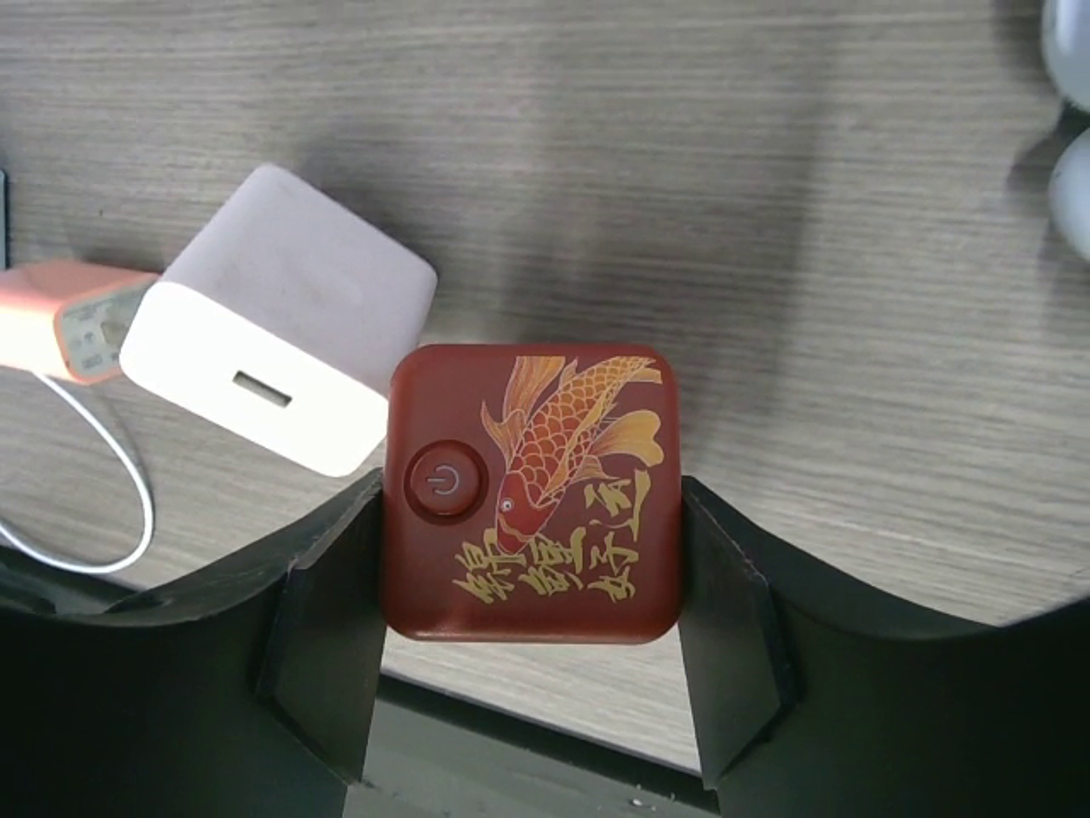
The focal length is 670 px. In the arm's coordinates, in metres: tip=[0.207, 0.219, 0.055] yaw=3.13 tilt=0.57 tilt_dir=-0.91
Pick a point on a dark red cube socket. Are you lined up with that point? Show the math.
Dark red cube socket: at (532, 495)
Spot straight below the gripper: (535, 488)
Gap right in the picture ≈ 0.009 m
Gap up in the picture ≈ 0.013 m
Picture right, in the arm's axes = (cos(yaw), sin(yaw)) = (cos(3.13), sin(3.13)) = (-1.000, 0.012)
Picture up, in the arm's axes = (-sin(yaw), cos(yaw)) = (-0.012, -1.000)
Move = gap right × picture right + gap up × picture up = 0.009 × (-1.000, 0.012) + 0.013 × (-0.012, -1.000) = (-0.009, -0.013) m
Goal = tip + move = (0.207, 0.219) + (-0.009, -0.013) = (0.198, 0.206) m
Distance to move = √((-0.009)² + (-0.013)²) = 0.016 m
Lined up (within 0.02 m)? 0.016 < 0.02, so yes
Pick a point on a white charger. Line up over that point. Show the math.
White charger: at (281, 350)
Spot straight below the gripper: (535, 488)
Gap right in the picture ≈ -0.047 m
Gap up in the picture ≈ 0.032 m
Picture right, in the arm's axes = (cos(yaw), sin(yaw)) = (cos(3.13), sin(3.13)) = (-1.000, 0.012)
Picture up, in the arm's axes = (-sin(yaw), cos(yaw)) = (-0.012, -1.000)
Move = gap right × picture right + gap up × picture up = -0.047 × (-1.000, 0.012) + 0.032 × (-0.012, -1.000) = (0.047, -0.033) m
Goal = tip + move = (0.207, 0.219) + (0.047, -0.033) = (0.254, 0.186) m
Distance to move = √(0.047² + (-0.033)²) = 0.057 m
Already lined up (within 0.02 m)? 0.057 ≥ 0.02, so no
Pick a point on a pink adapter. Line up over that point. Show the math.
Pink adapter: at (68, 324)
Spot straight below the gripper: (535, 488)
Gap right in the picture ≈ -0.148 m
Gap up in the picture ≈ 0.019 m
Picture right, in the arm's axes = (cos(yaw), sin(yaw)) = (cos(3.13), sin(3.13)) = (-1.000, 0.012)
Picture up, in the arm's axes = (-sin(yaw), cos(yaw)) = (-0.012, -1.000)
Move = gap right × picture right + gap up × picture up = -0.148 × (-1.000, 0.012) + 0.019 × (-0.012, -1.000) = (0.148, -0.021) m
Goal = tip + move = (0.207, 0.219) + (0.148, -0.021) = (0.355, 0.198) m
Distance to move = √(0.148² + (-0.021)²) = 0.149 m
Already lined up (within 0.02 m)? 0.149 ≥ 0.02, so no
